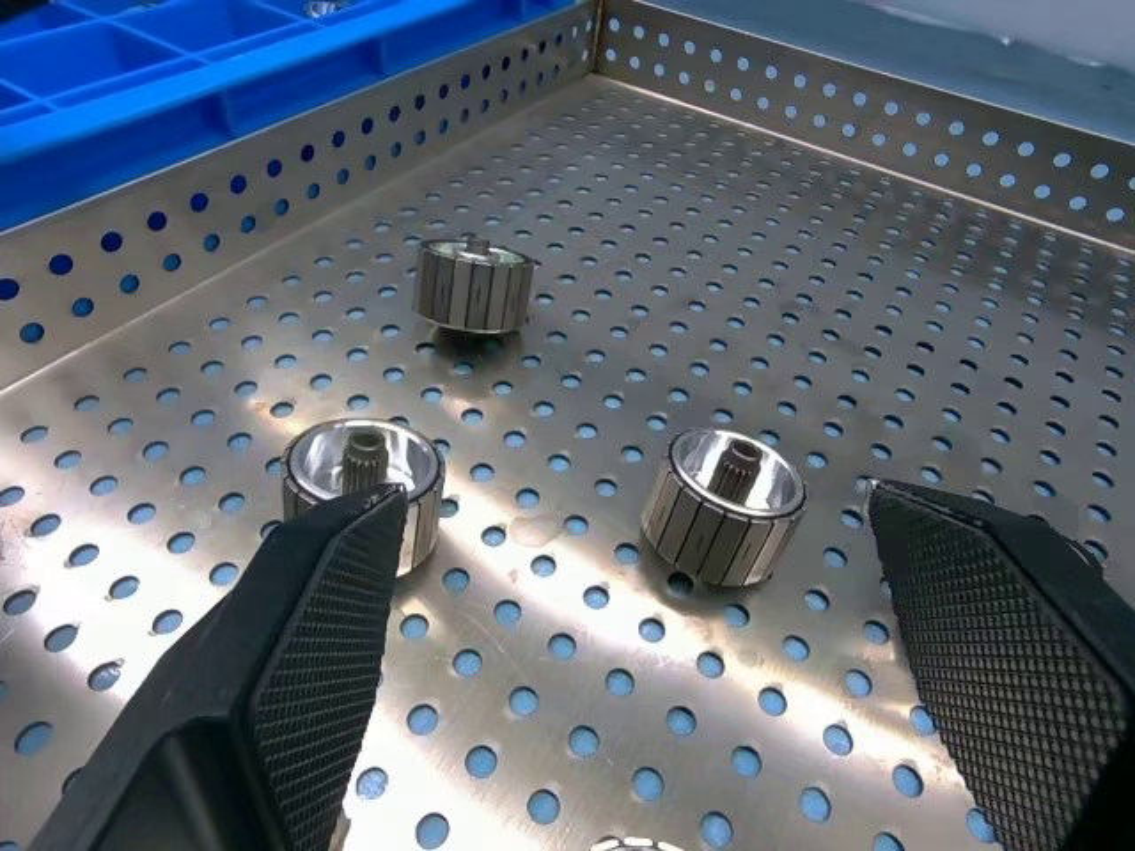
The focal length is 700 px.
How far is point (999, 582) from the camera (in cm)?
7.4
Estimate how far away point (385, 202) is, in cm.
32.3
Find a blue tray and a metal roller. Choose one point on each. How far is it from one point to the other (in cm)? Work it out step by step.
Blue tray: at (203, 84), depth ≈ 24.1 cm
Metal roller: at (722, 513), depth ≈ 17.8 cm
Offset across the image ≈ 21.7 cm
Depth offset = 24.1 - 17.8 = 6.3 cm
Distance = √(offset across the image² + depth offset²) = √(21.7² + 6.3²) = 22.6 cm
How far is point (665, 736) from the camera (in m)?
0.17
